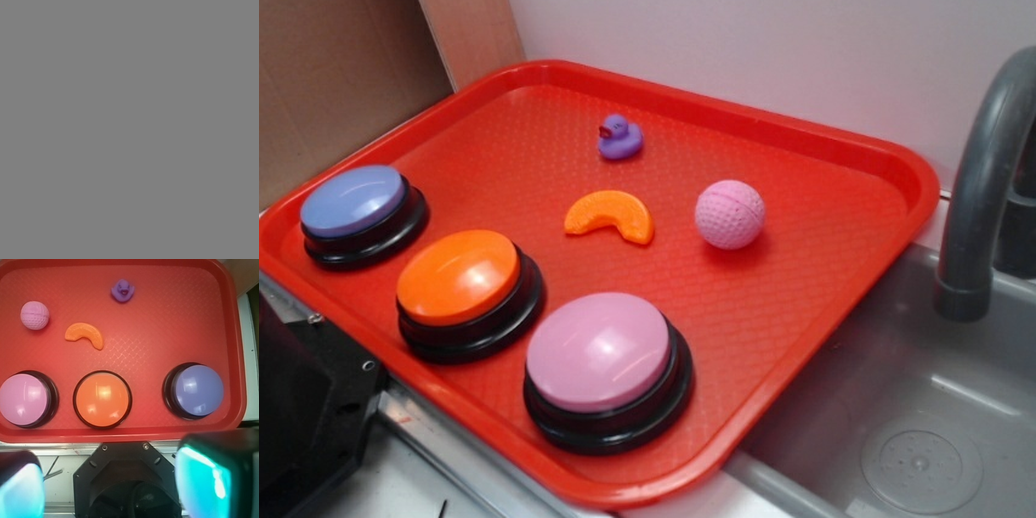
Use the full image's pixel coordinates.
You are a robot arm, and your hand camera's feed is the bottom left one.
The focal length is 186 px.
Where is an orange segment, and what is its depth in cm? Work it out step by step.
Location: (85, 334)
Edges: (67, 329), (103, 339)
Apparent size = √((103 - 67)² + (339 - 329)²) = 37 px
True size ≈ 5.6 cm
Depth = focal length · true size / apparent size = 186 · 5.6 / 37 = 28.2 cm
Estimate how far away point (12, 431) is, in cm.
27.8
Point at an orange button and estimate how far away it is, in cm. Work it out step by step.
Location: (103, 398)
Edges: (73, 399), (131, 399)
Apparent size = 131 - 73 = 58 px
True size ≈ 7.9 cm
Depth = focal length · true size / apparent size = 186 · 7.9 / 58 = 25.3 cm
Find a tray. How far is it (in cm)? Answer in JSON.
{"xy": [110, 434], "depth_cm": 26.9}
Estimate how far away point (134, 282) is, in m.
0.29
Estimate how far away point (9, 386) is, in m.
0.25
